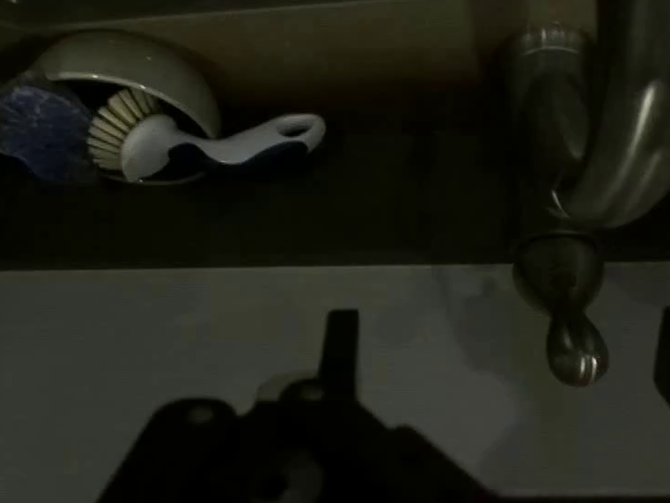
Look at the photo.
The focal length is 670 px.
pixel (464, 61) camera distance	17.8 in
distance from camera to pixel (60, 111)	18.1 in
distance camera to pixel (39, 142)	18.7 in
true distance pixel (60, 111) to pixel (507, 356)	13.5 in
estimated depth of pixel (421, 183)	20.6 in
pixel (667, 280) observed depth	18.3 in
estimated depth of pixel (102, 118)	18.5 in
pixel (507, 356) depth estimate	18.5 in
